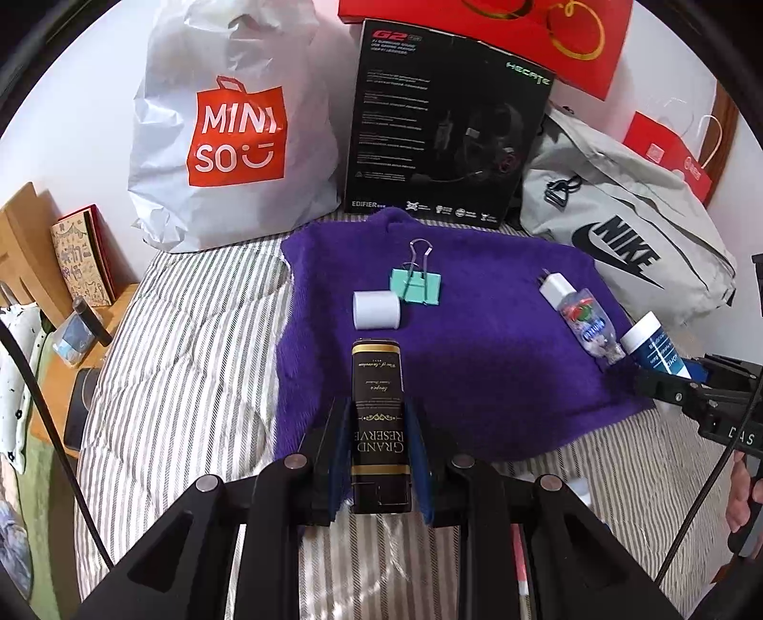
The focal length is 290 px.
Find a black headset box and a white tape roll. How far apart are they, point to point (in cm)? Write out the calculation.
Black headset box: pixel (444, 129), depth ≈ 24.8 cm
White tape roll: pixel (377, 310), depth ≈ 20.9 cm
Difference in the image plane ≈ 20.9 cm
Depth difference = 24.8 − 20.9 = 3.9 cm
Total distance = √(difference in the image plane² + depth difference²) = √(20.9² + 3.9²) = 21.3 cm
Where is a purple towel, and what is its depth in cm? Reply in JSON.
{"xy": [477, 363], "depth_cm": 21.9}
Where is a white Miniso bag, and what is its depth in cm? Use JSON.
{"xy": [229, 134], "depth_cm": 16.6}
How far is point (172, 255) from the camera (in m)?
0.264
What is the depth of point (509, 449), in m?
0.179
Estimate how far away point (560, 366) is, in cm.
22.6
